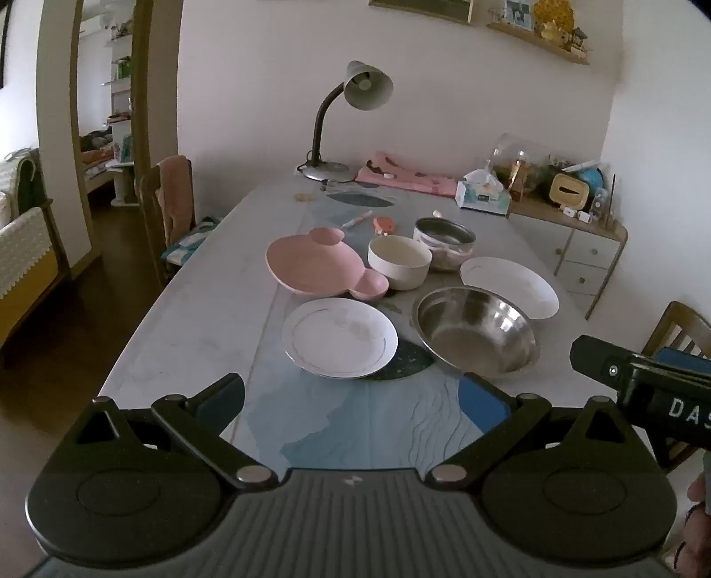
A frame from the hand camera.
Prompt: What's the distance to point (476, 348) from the camera position, in inches? Reply in plain English.
Response: Roughly 18.2 inches.

Prompt: how far point (95, 184) from point (279, 424)
Measure in inches. Reply in plain English.
Response: About 140.5 inches.

Prompt: Estimate how far from the lens point (483, 266) is. Measure in inches. Reply in plain English.
Response: Depth: 24.8 inches.

Prompt: distance point (410, 373) and point (504, 203)
Measure in inches. Reply in plain English.
Response: roughly 30.3 inches

Prompt: How far back from the lens is point (471, 334), in inches? Reply in plain English.
Response: Around 19.2 inches.

Prompt: How much larger is the depth of point (95, 184) than that of point (410, 373), in inches? Reply in plain English.
Response: Looks like 81.8 inches.

Prompt: Hey, which is nearer the camera, point (504, 203) or point (279, 424)? Reply in plain English.
Response: point (279, 424)

Prompt: How much distance lies between point (471, 334) and point (483, 266), point to point, in inches? Reply in plain English.
Response: 7.9 inches

